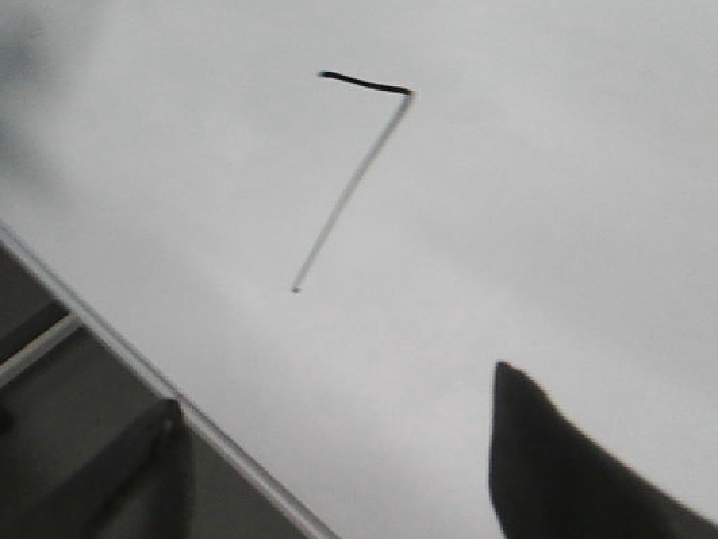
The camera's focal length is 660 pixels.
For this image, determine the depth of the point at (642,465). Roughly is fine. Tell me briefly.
Depth: 13 inches.
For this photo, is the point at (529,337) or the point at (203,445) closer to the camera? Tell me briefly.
Pretty sure it's the point at (529,337).
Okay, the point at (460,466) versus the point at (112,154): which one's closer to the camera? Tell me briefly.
Should be the point at (460,466).
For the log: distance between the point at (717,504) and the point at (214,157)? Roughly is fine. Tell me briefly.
It comes to 14 inches.
